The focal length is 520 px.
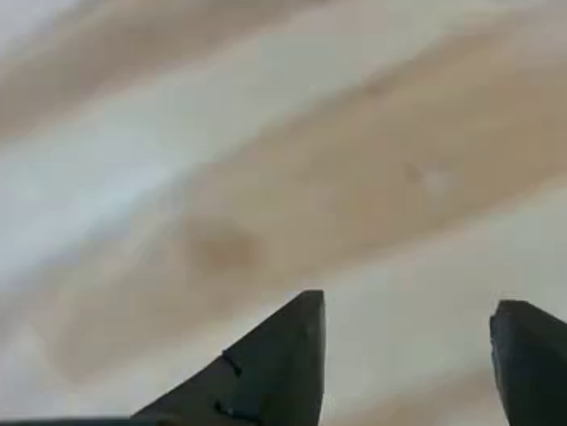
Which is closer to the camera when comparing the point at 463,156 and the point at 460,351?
the point at 463,156

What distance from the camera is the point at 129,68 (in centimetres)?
12.7

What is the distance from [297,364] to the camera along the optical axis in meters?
0.08

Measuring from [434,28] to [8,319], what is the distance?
5.62 inches

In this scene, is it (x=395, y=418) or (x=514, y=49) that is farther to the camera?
(x=395, y=418)

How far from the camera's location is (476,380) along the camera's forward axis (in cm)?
14.3

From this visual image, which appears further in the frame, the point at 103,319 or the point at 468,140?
the point at 103,319

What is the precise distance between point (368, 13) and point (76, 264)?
0.10 meters

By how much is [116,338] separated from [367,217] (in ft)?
0.27

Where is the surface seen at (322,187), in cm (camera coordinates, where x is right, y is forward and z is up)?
(1.0, 12.9, 0.6)

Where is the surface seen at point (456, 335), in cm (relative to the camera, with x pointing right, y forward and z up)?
(4.8, 13.8, -3.4)

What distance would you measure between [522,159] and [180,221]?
8.7 cm

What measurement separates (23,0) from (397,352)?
0.13 metres

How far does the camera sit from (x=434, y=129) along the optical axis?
0.12 m

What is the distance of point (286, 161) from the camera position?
12.8 centimetres

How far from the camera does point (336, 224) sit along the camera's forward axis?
132 mm

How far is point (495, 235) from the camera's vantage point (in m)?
0.12

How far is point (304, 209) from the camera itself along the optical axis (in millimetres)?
133

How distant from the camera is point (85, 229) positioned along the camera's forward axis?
5.77 inches

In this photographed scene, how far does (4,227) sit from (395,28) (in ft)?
0.38

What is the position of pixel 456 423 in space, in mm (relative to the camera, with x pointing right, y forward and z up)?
(53, 151, -64)
